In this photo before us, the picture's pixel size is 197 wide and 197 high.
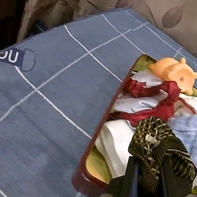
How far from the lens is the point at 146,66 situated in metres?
0.306

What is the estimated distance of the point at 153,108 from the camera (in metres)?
0.207

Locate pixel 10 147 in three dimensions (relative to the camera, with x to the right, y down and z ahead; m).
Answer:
(-0.100, 0.051, 0.189)

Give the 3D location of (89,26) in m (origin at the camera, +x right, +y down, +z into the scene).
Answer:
(-0.023, -0.145, 0.370)

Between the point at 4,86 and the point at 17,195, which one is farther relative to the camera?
the point at 4,86

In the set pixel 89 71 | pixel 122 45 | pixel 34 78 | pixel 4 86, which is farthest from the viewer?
pixel 122 45

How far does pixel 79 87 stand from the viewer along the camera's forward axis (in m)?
0.278

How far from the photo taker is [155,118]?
0.415 feet

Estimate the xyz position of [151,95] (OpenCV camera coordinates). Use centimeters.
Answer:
(6.2, -0.4, 21.7)

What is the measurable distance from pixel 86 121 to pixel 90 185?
0.100 m

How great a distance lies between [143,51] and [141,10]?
0.199 metres

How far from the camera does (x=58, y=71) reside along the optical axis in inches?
11.05

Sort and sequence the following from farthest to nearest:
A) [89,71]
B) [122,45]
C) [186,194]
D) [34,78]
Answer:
[122,45]
[89,71]
[34,78]
[186,194]

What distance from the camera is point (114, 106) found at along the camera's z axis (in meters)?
0.224

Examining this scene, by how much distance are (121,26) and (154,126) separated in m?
0.365

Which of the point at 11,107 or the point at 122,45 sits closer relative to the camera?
the point at 11,107

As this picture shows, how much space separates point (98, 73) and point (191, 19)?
13.07 inches

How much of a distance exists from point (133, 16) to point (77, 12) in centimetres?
20.2

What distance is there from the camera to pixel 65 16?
682mm

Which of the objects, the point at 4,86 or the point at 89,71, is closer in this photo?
the point at 4,86

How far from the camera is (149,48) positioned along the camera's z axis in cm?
42.6

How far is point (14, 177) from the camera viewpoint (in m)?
0.171

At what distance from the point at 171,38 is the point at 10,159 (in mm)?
507
